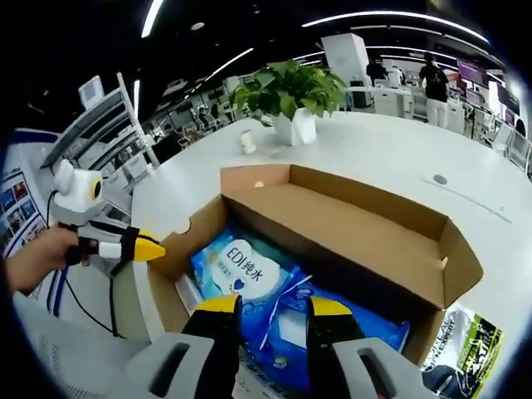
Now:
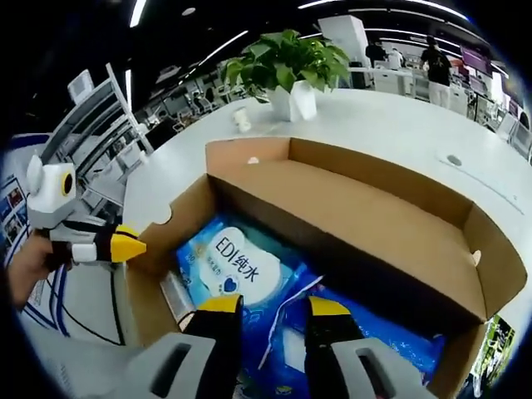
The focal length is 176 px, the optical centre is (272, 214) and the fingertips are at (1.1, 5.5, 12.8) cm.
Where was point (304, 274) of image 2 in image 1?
[298, 274]
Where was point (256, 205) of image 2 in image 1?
[261, 222]
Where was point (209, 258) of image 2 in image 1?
[221, 264]
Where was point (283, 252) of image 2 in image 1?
[282, 259]
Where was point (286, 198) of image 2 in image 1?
[286, 217]
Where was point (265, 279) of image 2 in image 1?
[267, 279]
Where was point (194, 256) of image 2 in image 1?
[207, 262]
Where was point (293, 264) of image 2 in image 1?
[289, 268]
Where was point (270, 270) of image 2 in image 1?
[271, 272]
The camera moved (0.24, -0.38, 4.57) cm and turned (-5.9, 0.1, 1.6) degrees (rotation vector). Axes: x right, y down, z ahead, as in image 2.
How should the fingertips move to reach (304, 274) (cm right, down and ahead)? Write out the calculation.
In image 1: (298, 274)
Lens distortion: small
With the camera's turn undone = (298, 274) rotated by (5.9, -0.1, -1.6) degrees = (298, 254)
Shift in y = 254 - 274 = -20 px
Pixels from centre = 254 - 214 = 40 px
Depth = (focal length * move down - pixels from centre * move ahead) / shift = (176 * (-0.38) - 40 * 4.57) / (-20) = (-66.88 - 182.8) / (-20) = -249.68 / (-20) = 12.5 cm
Right of the camera: about 2.4 cm
Down from the camera: about 4.5 cm
From the fingertips = (right, down, depth) - fingertips = (2.4, 4.5, 12.5) - (1.1, 5.5, 12.8) = (1.3, -1.0, -0.3) cm
If I closed now, would that point be between the fingertips? maybe
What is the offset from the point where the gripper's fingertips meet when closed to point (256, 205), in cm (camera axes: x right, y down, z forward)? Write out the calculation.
In image 1: (261, 222)
Lens distortion: small
With the camera's turn undone = (261, 222) rotated by (5.9, -0.1, -1.6) degrees = (261, 204)
Shift in x = 261 - 256 = 5 px, too small to triangulate
Depth: about 15.0 cm
Right of the camera = (x - centre x) * depth / focal length = (256 - 272) * 15.0 / 176 = -1.4 cm
Down from the camera = (y - centre y) * depth / focal length = (205 - 214) * 15.0 / 176 = -0.8 cm
From the fingertips = (right, down, depth) - fingertips = (-1.4, -0.8, 15.0) - (1.1, 5.5, 12.8) = (-2.5, -6.3, 2.2) cm
If I closed now, would that point be between the fingertips? no
